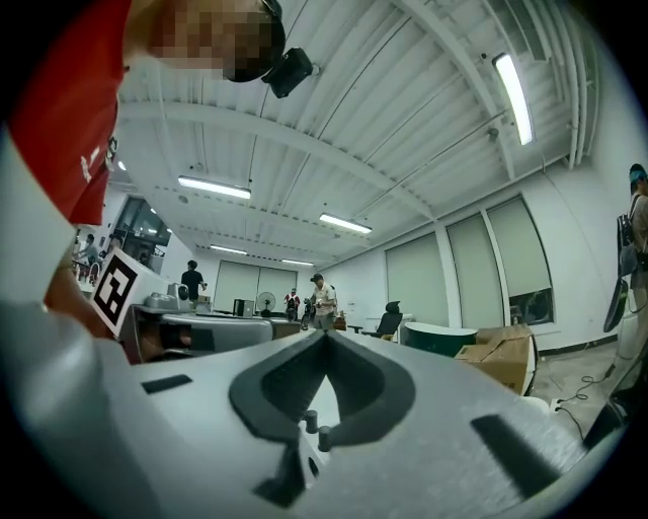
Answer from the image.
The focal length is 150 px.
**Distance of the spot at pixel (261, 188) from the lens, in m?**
Approximately 2.44 meters

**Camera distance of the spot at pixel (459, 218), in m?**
Approximately 2.42 meters

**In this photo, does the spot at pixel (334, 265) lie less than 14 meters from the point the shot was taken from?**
Yep

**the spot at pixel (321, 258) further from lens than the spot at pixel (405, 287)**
Yep

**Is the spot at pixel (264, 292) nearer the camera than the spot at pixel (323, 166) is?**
Nope

